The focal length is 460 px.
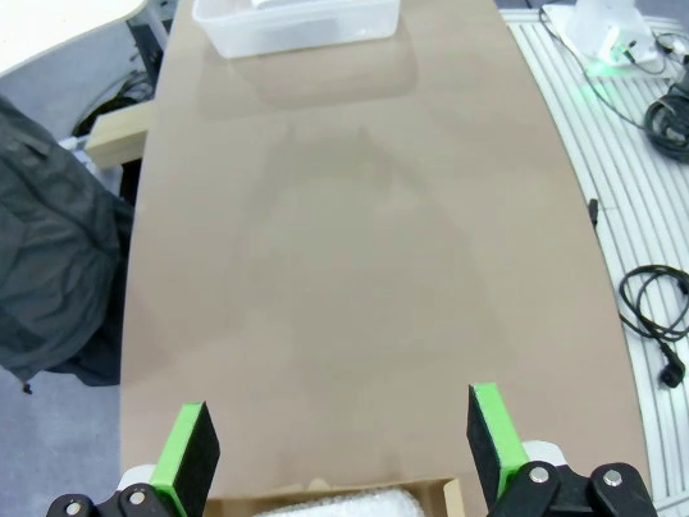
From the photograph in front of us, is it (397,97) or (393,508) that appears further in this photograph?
(397,97)

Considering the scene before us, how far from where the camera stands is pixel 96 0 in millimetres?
885

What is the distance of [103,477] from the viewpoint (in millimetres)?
1306

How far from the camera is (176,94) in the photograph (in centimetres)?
69.3

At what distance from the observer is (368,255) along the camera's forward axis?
544mm

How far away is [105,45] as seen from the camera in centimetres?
220.8

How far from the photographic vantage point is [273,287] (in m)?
0.538

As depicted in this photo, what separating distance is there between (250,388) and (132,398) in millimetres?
150

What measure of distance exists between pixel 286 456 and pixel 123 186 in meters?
1.511

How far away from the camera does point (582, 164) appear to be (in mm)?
726

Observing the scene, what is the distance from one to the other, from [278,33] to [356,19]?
0.398 ft

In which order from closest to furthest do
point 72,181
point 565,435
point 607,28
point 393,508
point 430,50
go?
point 393,508 < point 565,435 < point 72,181 < point 430,50 < point 607,28

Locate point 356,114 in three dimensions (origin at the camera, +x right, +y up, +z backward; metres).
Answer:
(0.018, 0.203, -0.635)

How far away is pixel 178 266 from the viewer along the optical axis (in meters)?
0.561

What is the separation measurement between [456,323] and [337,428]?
6.79 inches

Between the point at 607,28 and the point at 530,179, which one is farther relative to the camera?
the point at 607,28

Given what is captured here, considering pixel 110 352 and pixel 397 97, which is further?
pixel 110 352

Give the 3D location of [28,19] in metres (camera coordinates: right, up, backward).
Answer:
(-0.839, 0.652, -0.924)

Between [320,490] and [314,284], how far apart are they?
230mm

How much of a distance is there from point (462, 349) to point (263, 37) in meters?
0.539

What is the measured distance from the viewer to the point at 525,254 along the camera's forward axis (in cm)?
52.6

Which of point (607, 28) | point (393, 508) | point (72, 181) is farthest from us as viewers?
point (607, 28)

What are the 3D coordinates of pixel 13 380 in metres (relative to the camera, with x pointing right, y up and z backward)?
(-1.321, -0.479, -1.480)
